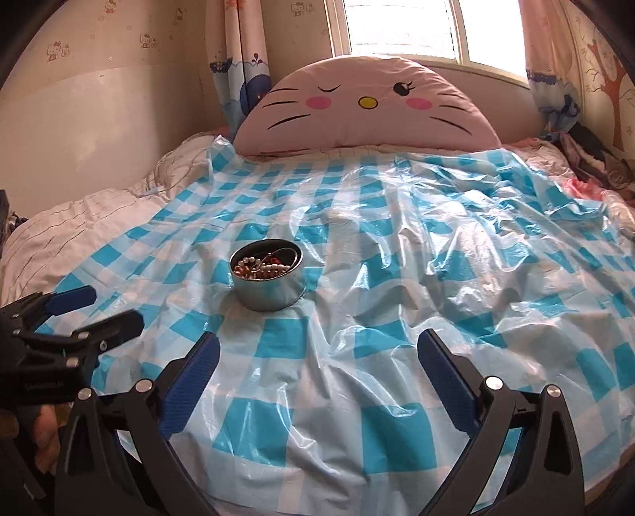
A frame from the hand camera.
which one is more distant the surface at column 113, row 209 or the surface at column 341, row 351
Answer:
surface at column 113, row 209
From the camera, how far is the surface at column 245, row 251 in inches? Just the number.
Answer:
13.1
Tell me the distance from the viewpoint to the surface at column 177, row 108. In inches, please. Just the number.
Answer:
34.7
